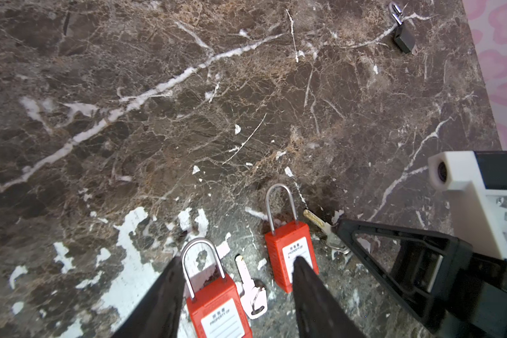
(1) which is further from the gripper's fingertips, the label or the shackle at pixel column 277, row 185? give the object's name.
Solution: shackle
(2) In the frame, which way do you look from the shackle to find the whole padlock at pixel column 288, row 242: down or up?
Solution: down
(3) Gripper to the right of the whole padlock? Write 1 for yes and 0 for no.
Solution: 0
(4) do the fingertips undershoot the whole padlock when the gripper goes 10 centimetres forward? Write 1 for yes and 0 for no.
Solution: 0
